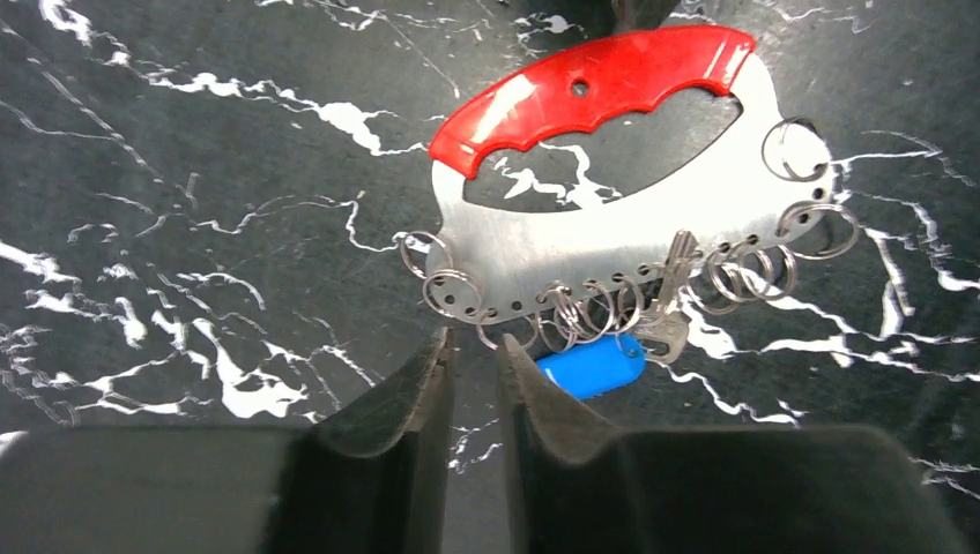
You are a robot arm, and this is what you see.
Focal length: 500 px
- the tag at pixel 600,366 L/R: right
- gripper advance to level with the red grip at pixel 631,68 (inches): 3
- hand lateral shift for the red grip at pixel 631,68 (inches; count right as positive): +2
